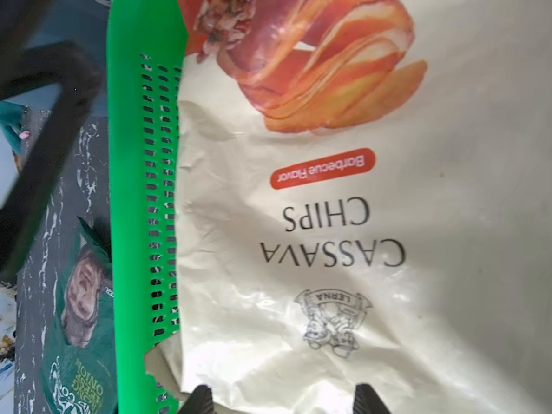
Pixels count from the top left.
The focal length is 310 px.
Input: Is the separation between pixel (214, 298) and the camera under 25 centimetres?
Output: yes
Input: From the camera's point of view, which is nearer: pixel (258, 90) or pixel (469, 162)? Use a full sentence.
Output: The nearer to the camera, of pixel (258, 90) and pixel (469, 162), is pixel (469, 162).
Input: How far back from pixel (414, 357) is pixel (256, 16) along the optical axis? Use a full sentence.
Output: From the camera, pixel (256, 16) is more distant than pixel (414, 357) by 4.6 centimetres.
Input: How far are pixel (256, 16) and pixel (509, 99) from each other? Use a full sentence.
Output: In the real scene, pixel (256, 16) and pixel (509, 99) are separated by 11.6 centimetres, point to point.
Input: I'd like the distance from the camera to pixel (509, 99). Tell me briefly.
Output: The scene depth at pixel (509, 99) is 10.4 centimetres.
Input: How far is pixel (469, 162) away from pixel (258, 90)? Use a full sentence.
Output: The segment joining pixel (469, 162) and pixel (258, 90) has a length of 10.1 centimetres.
